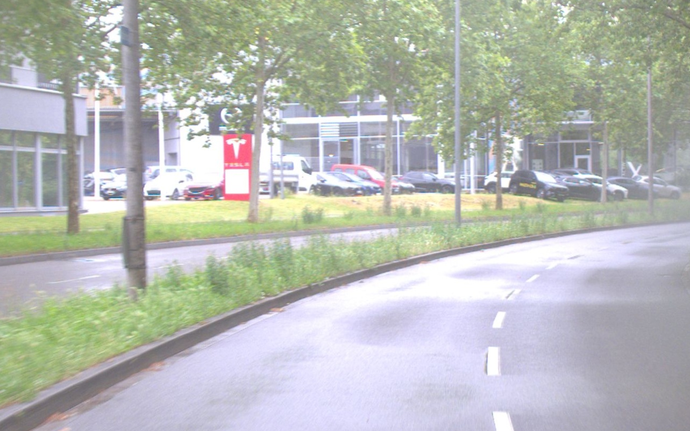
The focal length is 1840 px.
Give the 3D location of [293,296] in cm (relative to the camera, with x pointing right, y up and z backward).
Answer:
(-71, -112, -2542)

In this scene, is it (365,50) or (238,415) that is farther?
(365,50)

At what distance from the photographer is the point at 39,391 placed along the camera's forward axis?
12.1m

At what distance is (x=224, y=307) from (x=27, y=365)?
27.5 ft

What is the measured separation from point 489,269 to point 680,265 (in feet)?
20.1

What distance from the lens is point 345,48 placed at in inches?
2652

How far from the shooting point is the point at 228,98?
66.1m

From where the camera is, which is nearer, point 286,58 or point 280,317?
point 280,317

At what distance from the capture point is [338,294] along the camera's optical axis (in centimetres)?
2687

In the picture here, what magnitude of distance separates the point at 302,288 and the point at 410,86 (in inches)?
2047

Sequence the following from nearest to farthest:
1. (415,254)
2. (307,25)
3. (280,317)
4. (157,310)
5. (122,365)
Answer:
(122,365) < (157,310) < (280,317) < (415,254) < (307,25)

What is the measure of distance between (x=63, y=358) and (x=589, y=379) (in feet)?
15.0

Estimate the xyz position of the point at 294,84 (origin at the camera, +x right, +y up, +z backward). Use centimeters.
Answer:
(-188, 485, -6878)

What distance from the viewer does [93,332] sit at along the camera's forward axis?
15202 millimetres

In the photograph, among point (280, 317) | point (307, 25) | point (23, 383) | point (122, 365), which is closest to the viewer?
point (23, 383)

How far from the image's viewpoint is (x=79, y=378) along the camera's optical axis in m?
13.2

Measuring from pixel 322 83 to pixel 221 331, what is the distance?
48447 mm

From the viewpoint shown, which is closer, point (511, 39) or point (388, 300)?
point (388, 300)

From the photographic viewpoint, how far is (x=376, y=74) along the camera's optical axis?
7427 centimetres

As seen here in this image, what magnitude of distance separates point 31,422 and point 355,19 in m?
53.7

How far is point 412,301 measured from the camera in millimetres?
25825

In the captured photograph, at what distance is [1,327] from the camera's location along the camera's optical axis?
15441 mm

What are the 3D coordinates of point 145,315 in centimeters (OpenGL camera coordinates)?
(-189, -94, -1744)
